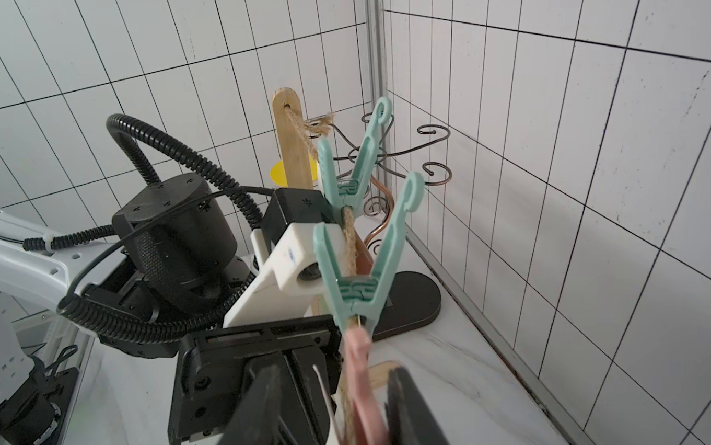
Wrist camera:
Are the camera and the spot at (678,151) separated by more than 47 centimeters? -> No.
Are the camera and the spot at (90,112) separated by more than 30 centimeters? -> Yes.
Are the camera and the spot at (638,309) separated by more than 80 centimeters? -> No.
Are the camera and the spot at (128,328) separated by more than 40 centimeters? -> No.
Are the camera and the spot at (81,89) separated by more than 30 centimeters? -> Yes.
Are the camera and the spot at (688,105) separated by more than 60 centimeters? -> No.
